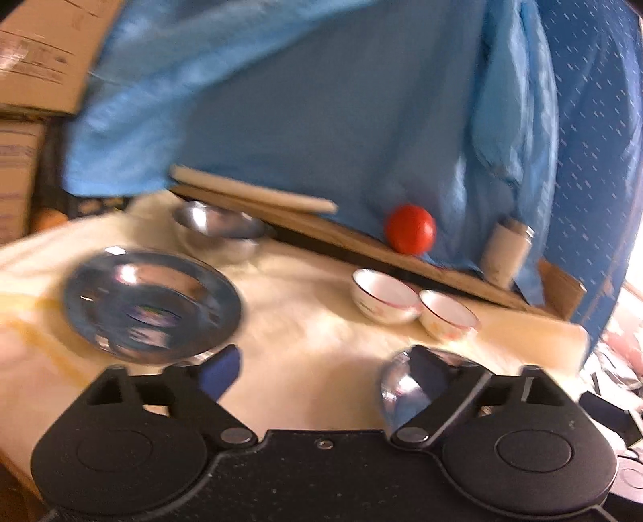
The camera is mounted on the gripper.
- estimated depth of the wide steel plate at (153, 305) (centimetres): 22
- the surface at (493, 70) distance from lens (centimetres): 26
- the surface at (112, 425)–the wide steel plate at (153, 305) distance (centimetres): 19
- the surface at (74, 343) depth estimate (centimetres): 15
